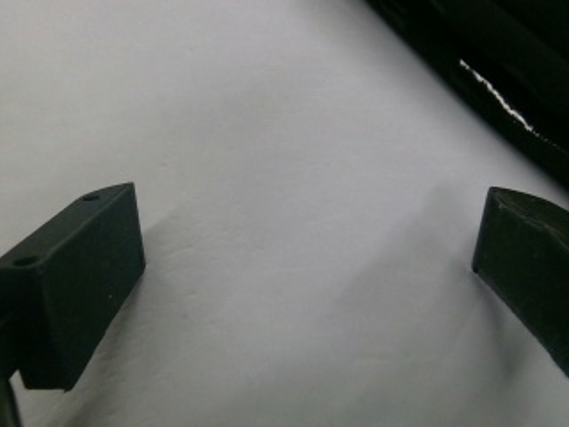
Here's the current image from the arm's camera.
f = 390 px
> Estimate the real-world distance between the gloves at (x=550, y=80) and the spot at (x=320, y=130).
2.9 inches
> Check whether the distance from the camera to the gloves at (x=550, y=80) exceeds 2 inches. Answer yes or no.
yes
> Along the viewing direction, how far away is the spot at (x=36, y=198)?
4.3 inches
